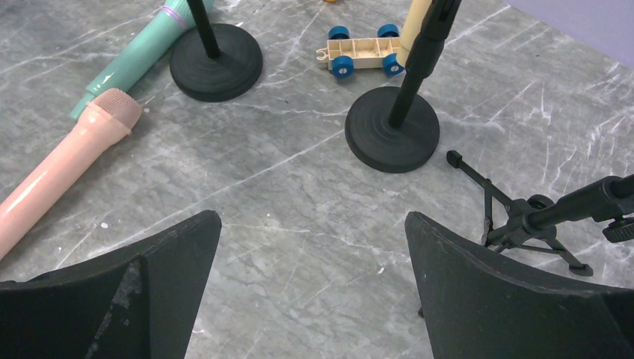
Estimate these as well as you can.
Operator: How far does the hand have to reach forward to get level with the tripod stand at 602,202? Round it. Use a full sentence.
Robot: The axial distance from the jaws to the tripod stand at 602,202 is 3 cm.
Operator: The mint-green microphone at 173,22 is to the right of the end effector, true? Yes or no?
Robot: no
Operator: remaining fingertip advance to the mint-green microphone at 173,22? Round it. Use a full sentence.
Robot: The axial distance from the jaws to the mint-green microphone at 173,22 is 32 cm.
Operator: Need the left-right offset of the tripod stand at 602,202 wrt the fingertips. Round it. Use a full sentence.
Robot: In the left-right direction, the tripod stand at 602,202 is displaced from the claw by 17 cm to the right.
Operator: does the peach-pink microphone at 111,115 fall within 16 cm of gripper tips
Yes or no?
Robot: no
